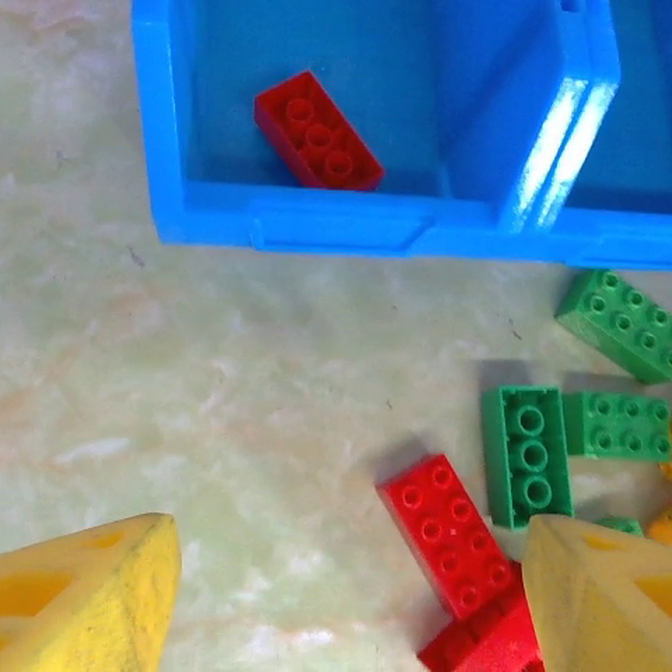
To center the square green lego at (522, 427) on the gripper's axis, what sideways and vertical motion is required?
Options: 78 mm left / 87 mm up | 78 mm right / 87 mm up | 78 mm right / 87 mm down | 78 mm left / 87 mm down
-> 78 mm right / 87 mm down
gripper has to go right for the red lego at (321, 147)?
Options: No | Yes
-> No
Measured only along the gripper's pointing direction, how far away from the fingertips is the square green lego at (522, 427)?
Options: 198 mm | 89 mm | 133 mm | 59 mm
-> 133 mm
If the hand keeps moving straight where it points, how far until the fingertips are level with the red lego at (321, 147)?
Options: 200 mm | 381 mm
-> 200 mm
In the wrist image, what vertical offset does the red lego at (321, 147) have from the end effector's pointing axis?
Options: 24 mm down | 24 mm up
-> 24 mm up
